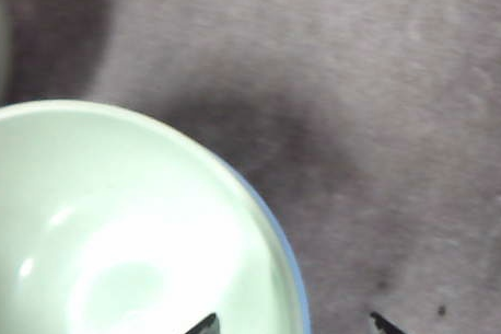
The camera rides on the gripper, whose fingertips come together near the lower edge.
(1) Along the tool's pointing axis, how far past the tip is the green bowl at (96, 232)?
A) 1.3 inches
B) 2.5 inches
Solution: B)
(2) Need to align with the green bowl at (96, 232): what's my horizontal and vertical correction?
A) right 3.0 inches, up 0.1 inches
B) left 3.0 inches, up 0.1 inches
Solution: B)
